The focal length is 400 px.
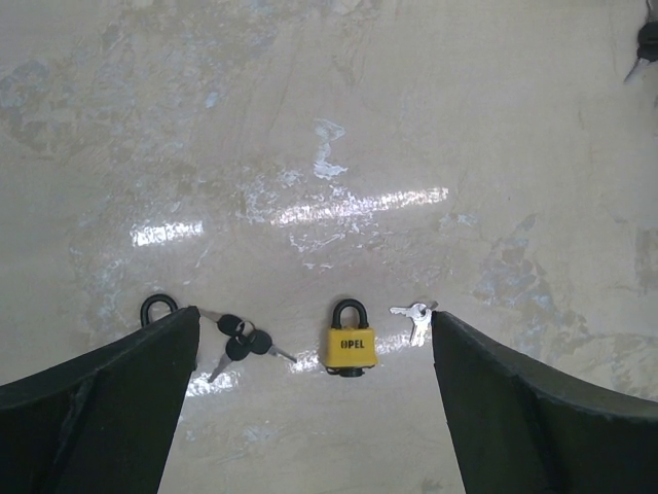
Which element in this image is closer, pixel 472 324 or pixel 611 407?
pixel 611 407

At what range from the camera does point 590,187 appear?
0.467 m

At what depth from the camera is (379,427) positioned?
412 mm

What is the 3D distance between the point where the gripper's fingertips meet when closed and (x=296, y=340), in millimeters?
252

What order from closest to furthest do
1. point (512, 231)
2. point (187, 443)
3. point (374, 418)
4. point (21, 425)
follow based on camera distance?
point (21, 425), point (187, 443), point (374, 418), point (512, 231)

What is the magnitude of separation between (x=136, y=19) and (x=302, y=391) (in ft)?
1.233

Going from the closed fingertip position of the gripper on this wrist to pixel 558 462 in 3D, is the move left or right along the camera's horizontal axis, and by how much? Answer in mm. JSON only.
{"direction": "right", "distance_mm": 44}

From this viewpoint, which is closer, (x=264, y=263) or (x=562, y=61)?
(x=264, y=263)

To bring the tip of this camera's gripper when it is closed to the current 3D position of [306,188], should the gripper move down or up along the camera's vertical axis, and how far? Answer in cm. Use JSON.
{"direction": "up", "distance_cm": 8.4}

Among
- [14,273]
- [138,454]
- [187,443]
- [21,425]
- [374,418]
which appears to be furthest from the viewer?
[374,418]

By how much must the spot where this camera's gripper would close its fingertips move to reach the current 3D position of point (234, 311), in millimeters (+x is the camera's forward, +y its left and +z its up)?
(228, 86, -33)

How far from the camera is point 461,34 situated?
425mm

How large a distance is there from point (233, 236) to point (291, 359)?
0.131 meters

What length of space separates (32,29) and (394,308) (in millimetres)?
407

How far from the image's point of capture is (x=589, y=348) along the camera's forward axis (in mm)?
471

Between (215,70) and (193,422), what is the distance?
1.072 ft

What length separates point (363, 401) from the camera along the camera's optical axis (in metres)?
0.408

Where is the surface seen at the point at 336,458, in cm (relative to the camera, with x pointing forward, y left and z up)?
(40.2, -0.1, -21.0)

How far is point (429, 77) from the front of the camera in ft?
1.370

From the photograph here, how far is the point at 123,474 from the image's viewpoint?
96 mm

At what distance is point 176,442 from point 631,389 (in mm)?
525

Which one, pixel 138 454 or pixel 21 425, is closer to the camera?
pixel 21 425

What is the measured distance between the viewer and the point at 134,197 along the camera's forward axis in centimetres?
35.5

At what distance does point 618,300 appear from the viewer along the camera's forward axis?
0.479m

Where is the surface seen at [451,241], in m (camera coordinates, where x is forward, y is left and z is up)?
(0.427, -0.124, 0.010)

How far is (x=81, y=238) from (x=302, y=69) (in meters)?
0.254

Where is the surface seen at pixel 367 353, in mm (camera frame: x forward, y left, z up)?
(377, -30, -97)
